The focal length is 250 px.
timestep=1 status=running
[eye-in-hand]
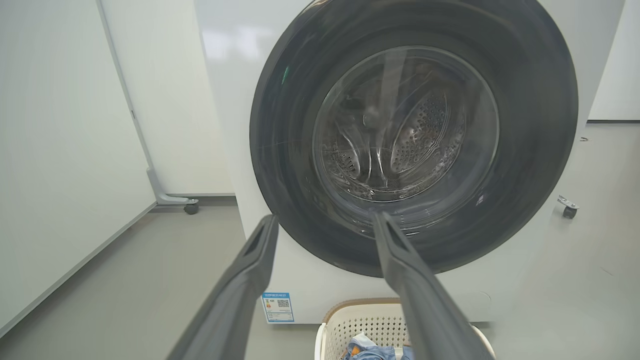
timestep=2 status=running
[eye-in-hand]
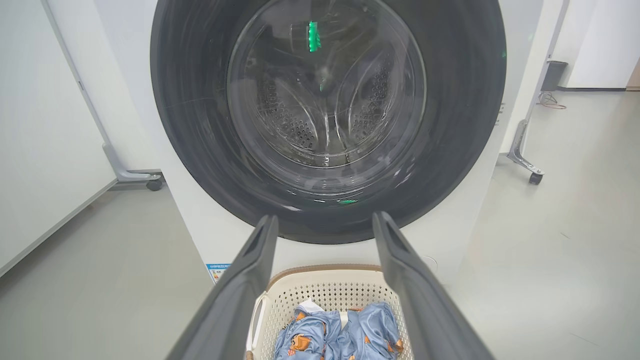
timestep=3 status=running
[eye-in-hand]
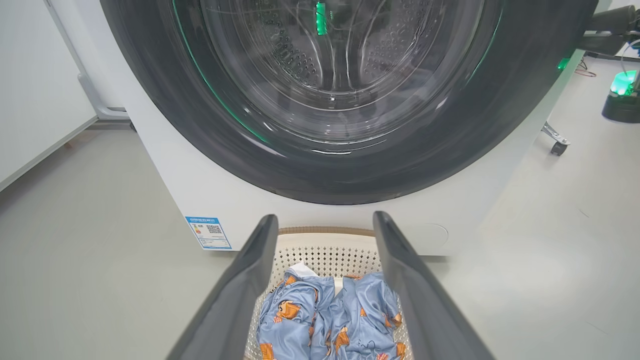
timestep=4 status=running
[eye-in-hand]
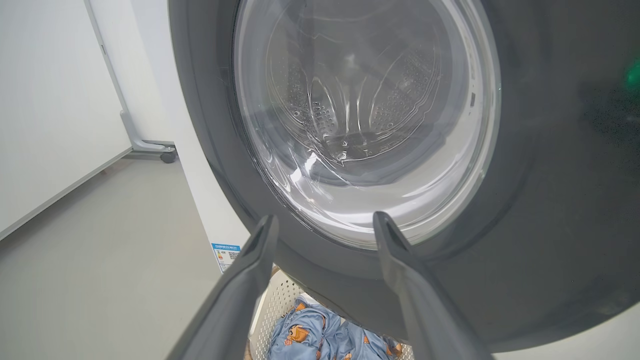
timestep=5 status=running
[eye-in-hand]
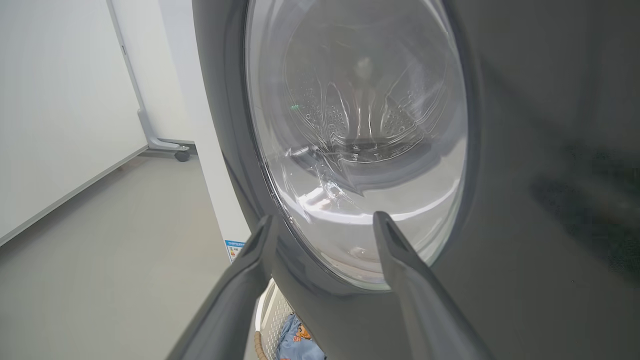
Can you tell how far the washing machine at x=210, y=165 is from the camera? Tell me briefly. The washing machine at x=210, y=165 sits about 18.5 inches away.
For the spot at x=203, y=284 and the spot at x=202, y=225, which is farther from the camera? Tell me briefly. The spot at x=202, y=225 is the farther one.
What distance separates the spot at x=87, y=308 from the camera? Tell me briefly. Close to 22.1 inches.
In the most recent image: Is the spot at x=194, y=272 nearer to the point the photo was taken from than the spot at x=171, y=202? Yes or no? Yes
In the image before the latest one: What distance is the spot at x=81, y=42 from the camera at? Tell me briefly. Roughly 32.2 inches.
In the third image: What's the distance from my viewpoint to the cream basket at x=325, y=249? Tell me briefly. Looks like 19.3 inches.
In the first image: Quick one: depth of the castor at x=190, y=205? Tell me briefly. It's roughly 45.9 inches from the lens.
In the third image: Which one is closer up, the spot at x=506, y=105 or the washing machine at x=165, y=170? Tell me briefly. The spot at x=506, y=105 sits closer.
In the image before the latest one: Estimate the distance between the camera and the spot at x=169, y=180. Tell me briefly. Close to 40.4 inches.
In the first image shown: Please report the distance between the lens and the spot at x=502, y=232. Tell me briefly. 16.6 inches from the camera.
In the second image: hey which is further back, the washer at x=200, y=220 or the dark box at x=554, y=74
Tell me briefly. The dark box is deeper.
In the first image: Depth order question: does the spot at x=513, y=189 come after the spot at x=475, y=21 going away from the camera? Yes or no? Yes
